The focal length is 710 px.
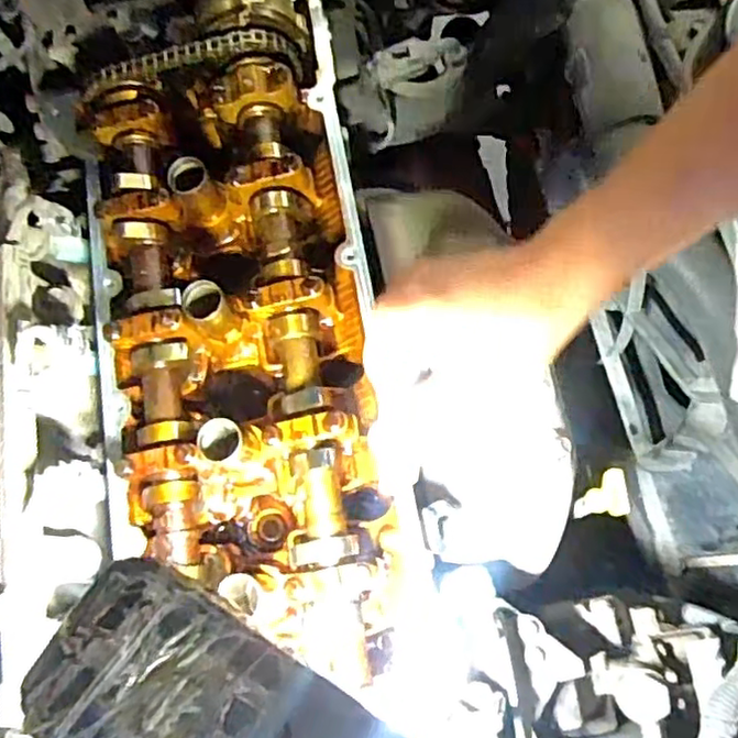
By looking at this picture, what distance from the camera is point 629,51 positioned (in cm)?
45.5

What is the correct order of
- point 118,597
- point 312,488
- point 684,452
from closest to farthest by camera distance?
1. point 118,597
2. point 312,488
3. point 684,452

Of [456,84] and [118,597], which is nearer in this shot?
[118,597]

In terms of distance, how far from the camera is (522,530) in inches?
19.80

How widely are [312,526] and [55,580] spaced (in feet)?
0.599

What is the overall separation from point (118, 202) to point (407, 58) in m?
0.228

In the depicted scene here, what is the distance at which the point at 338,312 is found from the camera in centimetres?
49.5

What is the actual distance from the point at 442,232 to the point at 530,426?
0.535 feet

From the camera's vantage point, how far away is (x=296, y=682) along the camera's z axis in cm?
22.1

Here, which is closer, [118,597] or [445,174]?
[118,597]

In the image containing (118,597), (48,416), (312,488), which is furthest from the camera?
(48,416)

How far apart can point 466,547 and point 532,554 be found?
49 mm

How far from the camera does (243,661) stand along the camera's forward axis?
219 mm

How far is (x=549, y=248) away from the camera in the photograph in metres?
0.363

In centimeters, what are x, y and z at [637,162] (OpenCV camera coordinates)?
(13.1, -10.1, 34.6)

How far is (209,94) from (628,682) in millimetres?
499

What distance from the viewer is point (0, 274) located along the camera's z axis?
457 mm

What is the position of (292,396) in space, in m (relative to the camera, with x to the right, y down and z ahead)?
(-0.048, 0.017, 0.449)

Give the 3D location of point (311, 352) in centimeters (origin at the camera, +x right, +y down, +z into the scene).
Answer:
(-3.7, -1.1, 46.8)

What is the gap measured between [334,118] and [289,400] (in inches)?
8.41

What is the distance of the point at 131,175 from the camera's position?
0.508m

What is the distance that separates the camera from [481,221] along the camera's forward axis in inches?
22.41

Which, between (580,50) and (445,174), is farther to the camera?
(445,174)
